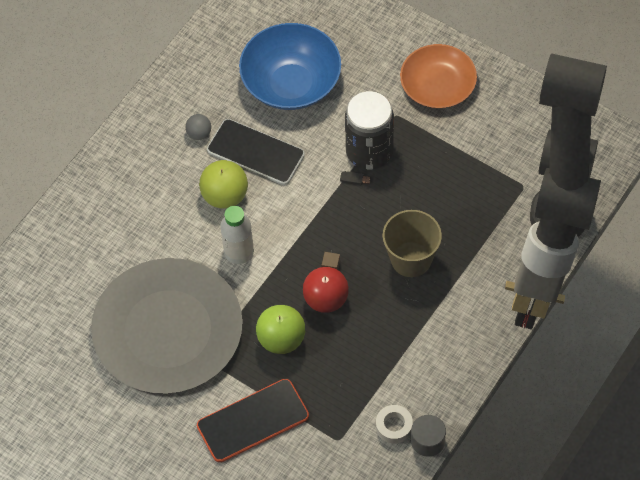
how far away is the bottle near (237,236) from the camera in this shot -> I'd estimate 311 cm.
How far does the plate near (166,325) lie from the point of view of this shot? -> Estimated at 313 cm.
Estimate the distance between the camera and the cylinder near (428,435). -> That's 299 cm.
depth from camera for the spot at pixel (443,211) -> Its depth is about 322 cm.
